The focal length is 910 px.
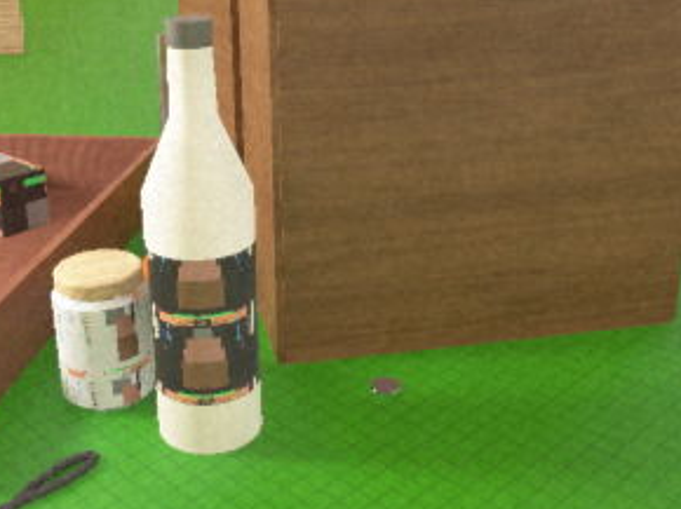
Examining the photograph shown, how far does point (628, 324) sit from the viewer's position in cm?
83.0

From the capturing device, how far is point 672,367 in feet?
2.52

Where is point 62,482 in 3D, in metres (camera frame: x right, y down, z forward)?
(-0.187, 0.153, 0.607)

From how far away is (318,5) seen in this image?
0.65m

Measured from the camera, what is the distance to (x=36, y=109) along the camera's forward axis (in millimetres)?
1576

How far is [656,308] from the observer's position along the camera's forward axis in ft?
2.72

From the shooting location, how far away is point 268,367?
760 mm

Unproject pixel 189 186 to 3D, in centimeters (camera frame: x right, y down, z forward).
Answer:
(-9.7, -4.4, 57.5)

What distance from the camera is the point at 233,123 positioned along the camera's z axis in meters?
0.85

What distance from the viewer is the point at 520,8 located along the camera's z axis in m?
0.69

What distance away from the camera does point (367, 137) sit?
0.70 metres

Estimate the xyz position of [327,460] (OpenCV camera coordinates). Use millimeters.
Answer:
(-10, 144, 644)
